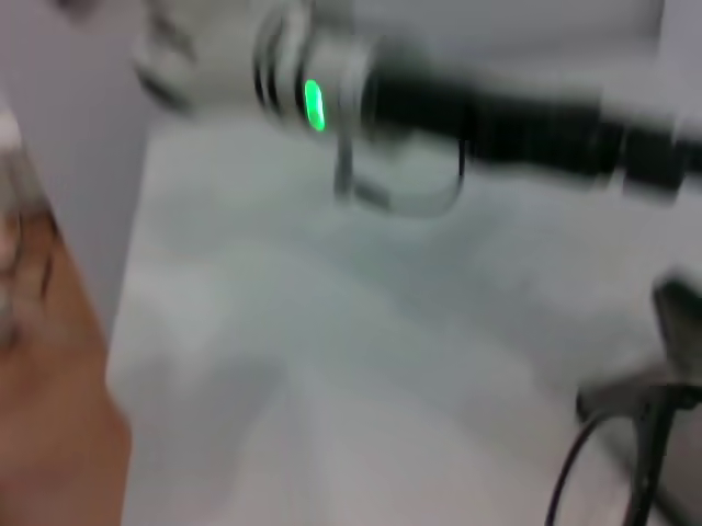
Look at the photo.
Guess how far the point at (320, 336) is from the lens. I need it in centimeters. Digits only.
45.5
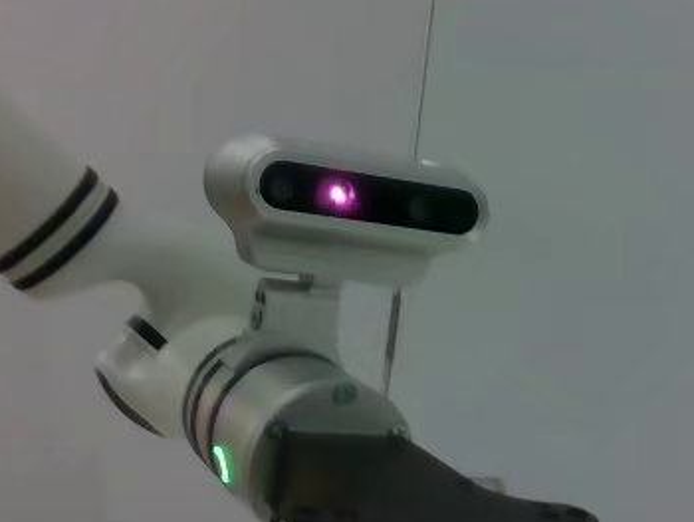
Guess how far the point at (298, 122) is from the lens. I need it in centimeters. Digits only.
74.0
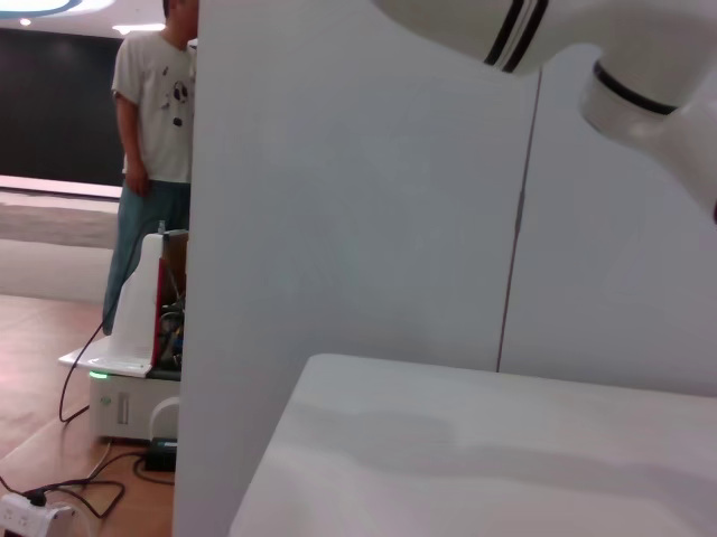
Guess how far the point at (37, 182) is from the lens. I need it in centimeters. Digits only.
395.2
